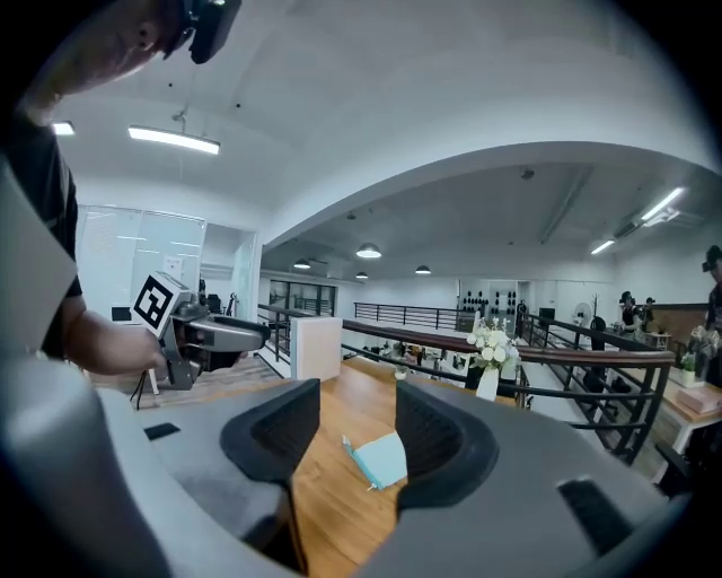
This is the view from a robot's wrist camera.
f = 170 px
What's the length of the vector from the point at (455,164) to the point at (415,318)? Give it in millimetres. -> 6179
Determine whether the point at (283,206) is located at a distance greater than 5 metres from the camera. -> No
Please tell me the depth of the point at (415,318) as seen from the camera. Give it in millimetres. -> 6587
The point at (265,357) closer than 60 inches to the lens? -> No
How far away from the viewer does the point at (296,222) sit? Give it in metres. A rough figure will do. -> 2.12
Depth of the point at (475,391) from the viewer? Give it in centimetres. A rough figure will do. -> 72
